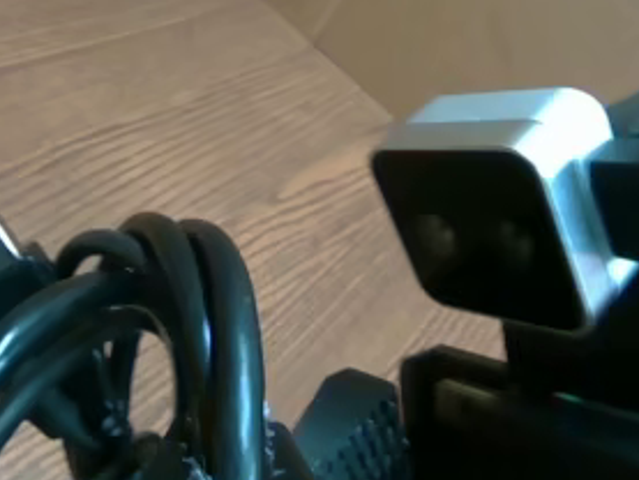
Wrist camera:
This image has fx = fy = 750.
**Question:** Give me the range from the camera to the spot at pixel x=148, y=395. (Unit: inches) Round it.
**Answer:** 17 inches

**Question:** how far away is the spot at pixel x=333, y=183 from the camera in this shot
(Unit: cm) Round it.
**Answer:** 69 centimeters

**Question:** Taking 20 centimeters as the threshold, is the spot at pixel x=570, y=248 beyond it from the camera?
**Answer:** no

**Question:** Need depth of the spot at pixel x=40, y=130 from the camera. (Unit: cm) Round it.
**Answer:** 53 centimeters

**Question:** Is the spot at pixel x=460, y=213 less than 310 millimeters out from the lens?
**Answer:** yes

